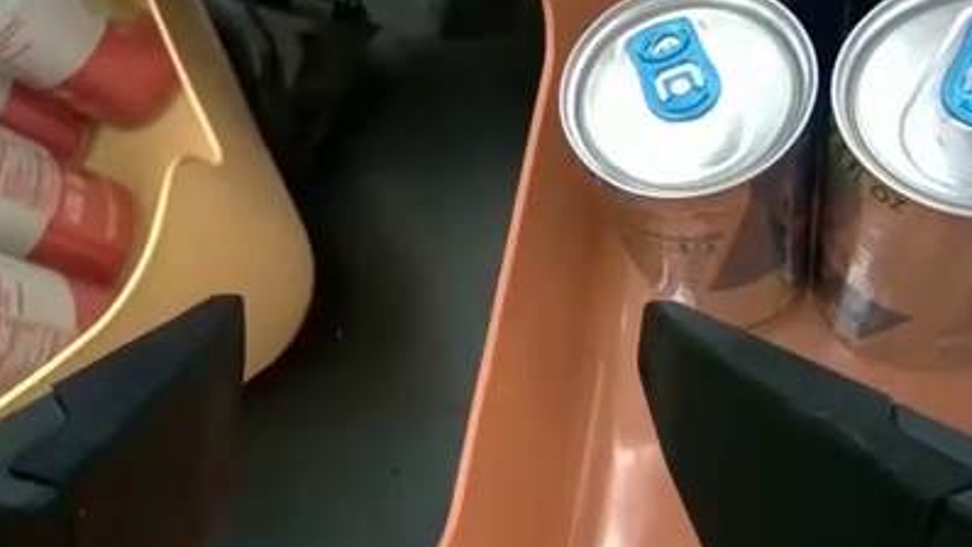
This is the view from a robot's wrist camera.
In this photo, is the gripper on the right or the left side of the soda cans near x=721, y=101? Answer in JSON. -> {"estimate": "left"}
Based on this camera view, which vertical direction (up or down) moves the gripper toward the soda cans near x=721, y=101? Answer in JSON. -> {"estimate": "up"}
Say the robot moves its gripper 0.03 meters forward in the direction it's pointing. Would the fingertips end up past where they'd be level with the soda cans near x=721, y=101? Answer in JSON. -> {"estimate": false}
